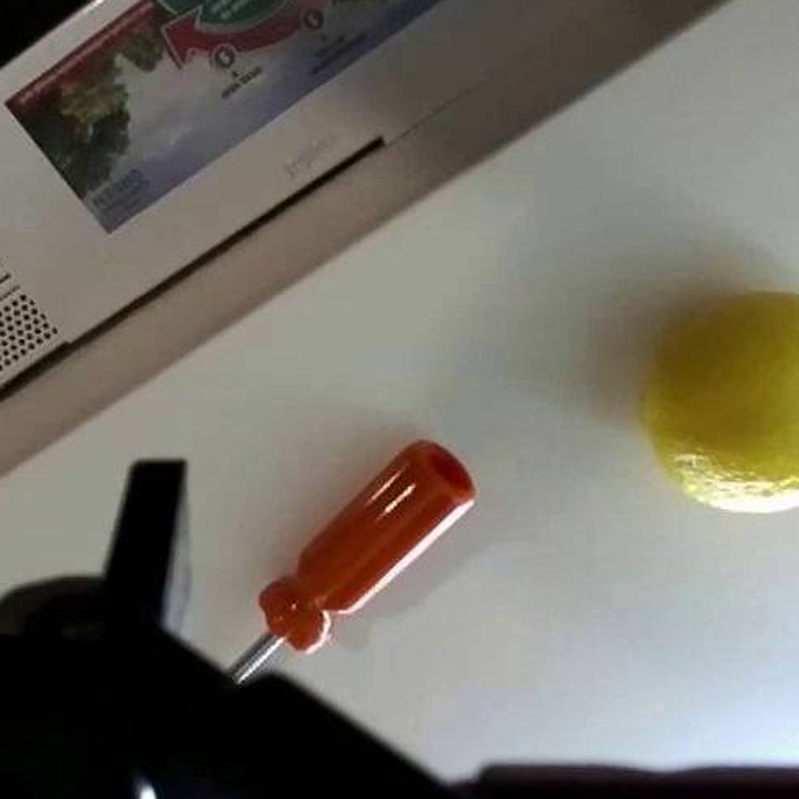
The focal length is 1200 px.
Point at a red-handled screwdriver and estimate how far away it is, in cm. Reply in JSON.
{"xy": [388, 524], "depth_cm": 39.6}
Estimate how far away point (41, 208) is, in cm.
55.8
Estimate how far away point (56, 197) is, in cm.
55.6
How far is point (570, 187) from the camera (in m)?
0.383
